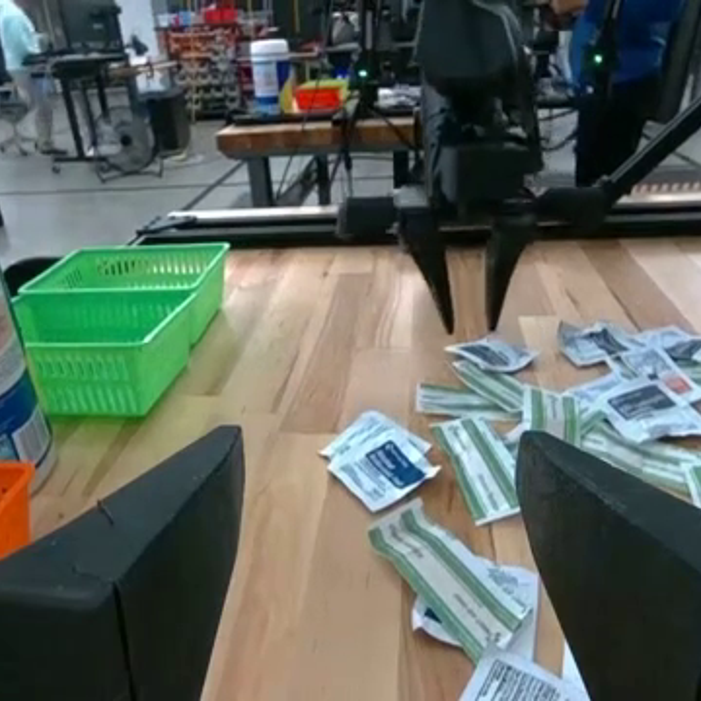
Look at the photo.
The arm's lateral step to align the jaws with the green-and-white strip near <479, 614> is 52 mm right.
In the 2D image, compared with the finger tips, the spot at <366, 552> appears lower.
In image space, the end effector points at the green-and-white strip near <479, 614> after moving down.
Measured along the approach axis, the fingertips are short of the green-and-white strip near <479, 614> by 123 mm.
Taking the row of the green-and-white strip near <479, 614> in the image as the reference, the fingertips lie above it.
